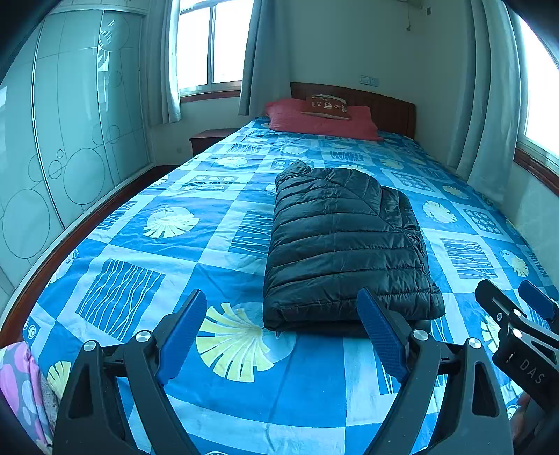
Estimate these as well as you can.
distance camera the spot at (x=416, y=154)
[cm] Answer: 116.7cm
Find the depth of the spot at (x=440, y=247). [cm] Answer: 41.3cm
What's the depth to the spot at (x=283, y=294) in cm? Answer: 24.4cm
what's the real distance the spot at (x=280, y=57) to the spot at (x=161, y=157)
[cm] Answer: 167.5cm
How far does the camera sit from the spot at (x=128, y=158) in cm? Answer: 172.5cm
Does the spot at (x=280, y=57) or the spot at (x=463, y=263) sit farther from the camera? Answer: the spot at (x=280, y=57)
